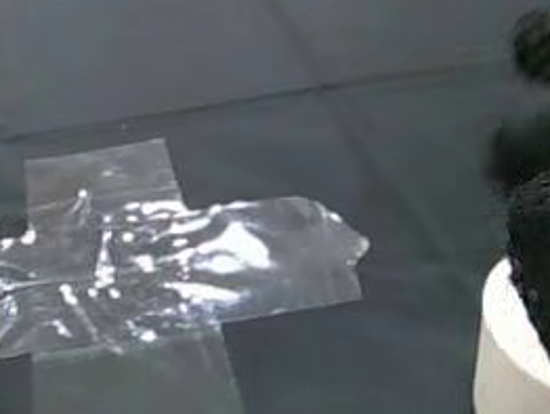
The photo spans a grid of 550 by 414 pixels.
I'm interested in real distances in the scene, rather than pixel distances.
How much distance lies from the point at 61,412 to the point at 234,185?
4.22 inches

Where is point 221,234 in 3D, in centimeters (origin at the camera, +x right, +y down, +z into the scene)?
(-1.7, 0.9, 28.1)

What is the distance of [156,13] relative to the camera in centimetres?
41.8

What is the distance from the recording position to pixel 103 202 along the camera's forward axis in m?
0.295

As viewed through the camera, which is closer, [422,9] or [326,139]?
[326,139]

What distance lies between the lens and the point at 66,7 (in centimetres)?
42.5

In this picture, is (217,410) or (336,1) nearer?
(217,410)

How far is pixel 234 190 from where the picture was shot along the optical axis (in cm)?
30.0

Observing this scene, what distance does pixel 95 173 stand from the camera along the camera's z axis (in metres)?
0.309

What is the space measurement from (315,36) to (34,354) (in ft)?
0.696

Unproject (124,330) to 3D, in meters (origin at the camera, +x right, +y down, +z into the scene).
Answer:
(-0.043, 0.035, 0.246)

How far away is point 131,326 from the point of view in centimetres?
24.8

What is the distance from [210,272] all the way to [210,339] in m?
0.028

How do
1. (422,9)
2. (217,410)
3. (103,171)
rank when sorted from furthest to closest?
(422,9), (103,171), (217,410)

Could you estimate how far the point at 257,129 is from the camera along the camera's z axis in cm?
33.0

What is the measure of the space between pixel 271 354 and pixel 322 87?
0.486 ft

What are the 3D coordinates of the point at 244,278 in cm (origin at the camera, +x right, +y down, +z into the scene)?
(-0.9, 2.1, 26.4)

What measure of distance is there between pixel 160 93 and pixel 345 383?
0.552ft

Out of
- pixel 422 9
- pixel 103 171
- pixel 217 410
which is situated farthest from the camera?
pixel 422 9

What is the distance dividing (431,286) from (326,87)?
123 mm

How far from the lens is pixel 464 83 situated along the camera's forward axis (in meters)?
0.353

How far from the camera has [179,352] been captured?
0.786 feet

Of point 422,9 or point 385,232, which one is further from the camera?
point 422,9
